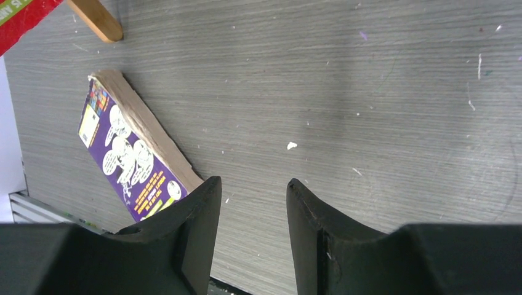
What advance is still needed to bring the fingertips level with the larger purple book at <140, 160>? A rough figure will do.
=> around 5in
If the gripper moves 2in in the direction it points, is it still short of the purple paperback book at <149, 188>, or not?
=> yes
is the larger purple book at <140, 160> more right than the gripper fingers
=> no
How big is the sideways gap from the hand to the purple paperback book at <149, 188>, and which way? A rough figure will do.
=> 5in left
